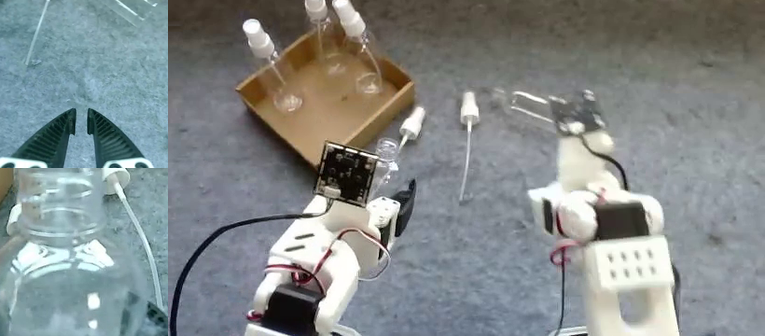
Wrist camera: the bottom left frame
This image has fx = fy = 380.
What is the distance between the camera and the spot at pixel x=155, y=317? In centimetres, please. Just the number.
11.7
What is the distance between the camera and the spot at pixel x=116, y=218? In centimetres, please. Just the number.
28.3
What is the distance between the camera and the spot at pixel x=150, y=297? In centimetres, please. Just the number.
25.1
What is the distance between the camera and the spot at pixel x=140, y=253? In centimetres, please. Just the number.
26.8
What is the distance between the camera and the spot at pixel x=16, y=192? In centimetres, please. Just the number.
29.2
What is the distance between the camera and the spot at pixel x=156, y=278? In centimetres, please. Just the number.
24.4
